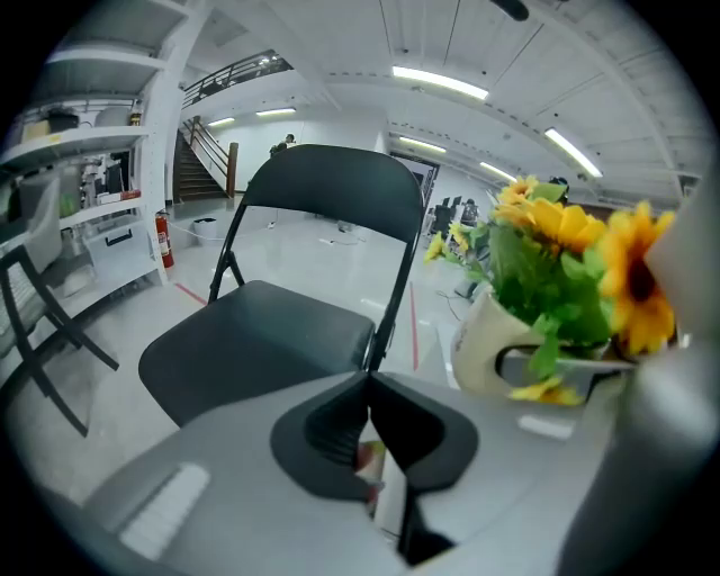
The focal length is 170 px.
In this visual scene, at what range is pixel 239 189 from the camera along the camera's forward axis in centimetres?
388.5

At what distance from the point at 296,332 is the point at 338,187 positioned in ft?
1.05

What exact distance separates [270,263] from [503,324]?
5.477 ft

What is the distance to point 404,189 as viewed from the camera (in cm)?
31.8

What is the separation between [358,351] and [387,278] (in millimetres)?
1443

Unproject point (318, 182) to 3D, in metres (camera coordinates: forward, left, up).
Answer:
(0.341, 0.102, 0.231)

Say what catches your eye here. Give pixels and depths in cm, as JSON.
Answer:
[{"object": "cream vase", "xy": [489, 339], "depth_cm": 14.7}]

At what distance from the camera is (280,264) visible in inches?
58.12

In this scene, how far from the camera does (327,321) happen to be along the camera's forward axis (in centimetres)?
38.3

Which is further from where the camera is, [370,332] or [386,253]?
[386,253]

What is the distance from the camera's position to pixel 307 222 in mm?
3267

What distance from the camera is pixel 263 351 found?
0.27 m

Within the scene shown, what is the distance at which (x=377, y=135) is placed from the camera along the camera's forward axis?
3.10 metres

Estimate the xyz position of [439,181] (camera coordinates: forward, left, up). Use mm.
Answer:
(4693, -2402, 3331)

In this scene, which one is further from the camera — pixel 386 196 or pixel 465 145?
pixel 465 145

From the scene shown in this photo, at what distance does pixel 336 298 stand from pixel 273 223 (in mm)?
2165

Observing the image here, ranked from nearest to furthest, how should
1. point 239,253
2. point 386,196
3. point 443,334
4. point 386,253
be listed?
point 386,196 < point 443,334 < point 239,253 < point 386,253

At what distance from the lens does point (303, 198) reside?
0.35 metres
